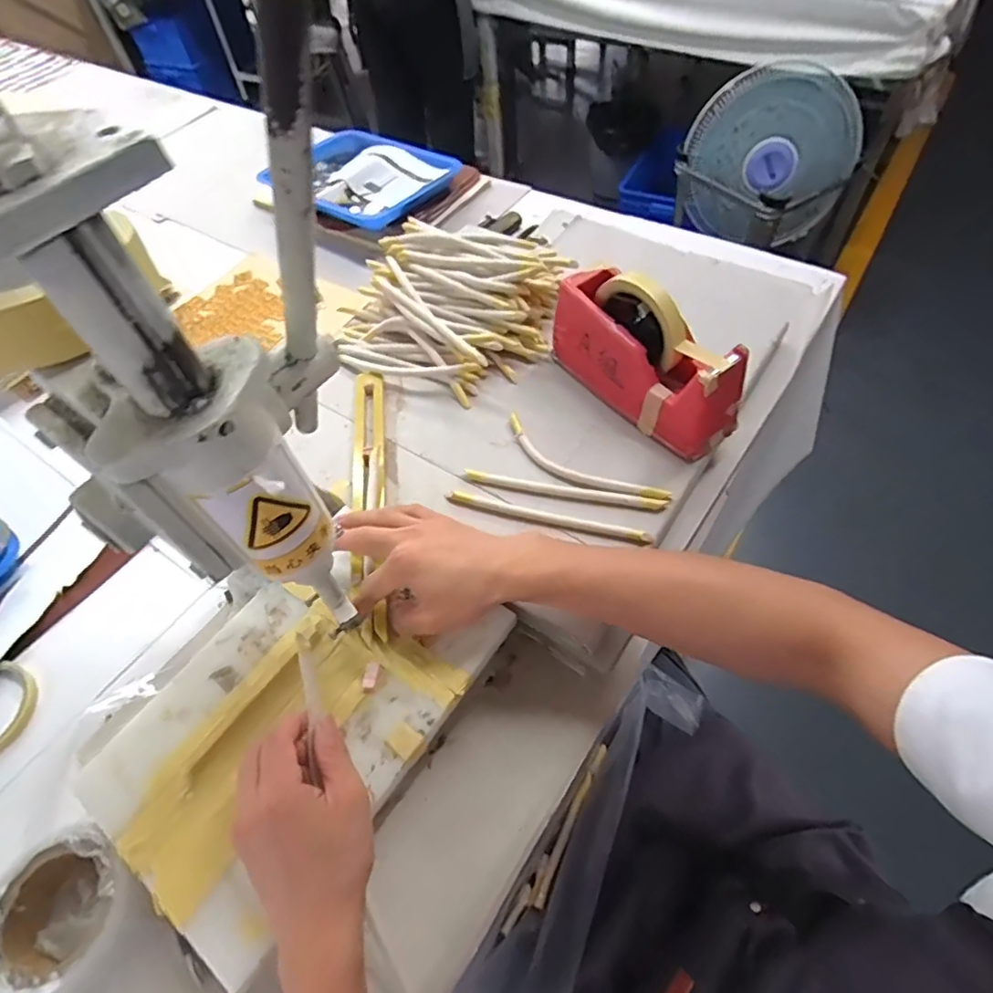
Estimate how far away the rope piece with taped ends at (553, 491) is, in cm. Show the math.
Edge pixels: (462, 477), (666, 507)
Physical size: about 19.2 cm
Apparent size = sqrt((666 - 462)^2 + (507 - 477)^2) = 206 px
Focal length: about 570 px
Depth = focal length * physical size / apparent size = 570 * 19.2 / 206 = 53.1 cm
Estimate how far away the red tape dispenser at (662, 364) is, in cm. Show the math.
Edge pixels: (557, 294), (737, 419)
Physical size: about 21.2 cm
Apparent size = sqrt((737 - 557)^2 + (419 - 294)^2) = 219 px
Depth = focal length * physical size / apparent size = 570 * 21.2 / 219 = 55.2 cm
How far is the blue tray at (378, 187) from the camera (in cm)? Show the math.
Edge pixels: (311, 148), (449, 188)
Physical size: about 23.6 cm
Apparent size = sqrt((449 - 311)^2 + (188 - 148)^2) = 144 px
Depth = focal length * physical size / apparent size = 570 * 23.6 / 144 = 93.4 cm
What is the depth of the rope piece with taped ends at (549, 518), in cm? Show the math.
Edge pixels: (445, 496), (653, 542)
Physical size: about 19.3 cm
Apparent size = sqrt((653 - 445)^2 + (542 - 496)^2) = 213 px
Depth = focal length * physical size / apparent size = 570 * 19.3 / 213 = 51.6 cm
